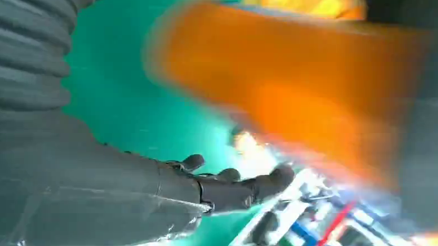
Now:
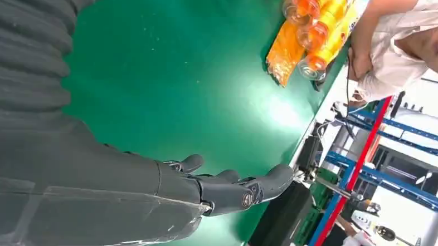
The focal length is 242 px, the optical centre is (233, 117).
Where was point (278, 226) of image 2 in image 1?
out of view
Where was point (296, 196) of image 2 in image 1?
out of view
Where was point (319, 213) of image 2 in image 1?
out of view
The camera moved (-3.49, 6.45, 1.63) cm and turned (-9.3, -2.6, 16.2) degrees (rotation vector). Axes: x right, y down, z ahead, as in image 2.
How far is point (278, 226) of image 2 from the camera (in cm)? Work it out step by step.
Match in image 1: out of view, so can't triangulate
Depth ≈ 73.8 cm
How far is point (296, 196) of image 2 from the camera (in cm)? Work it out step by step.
Match in image 1: out of view, so can't triangulate
Depth ≈ 76.5 cm
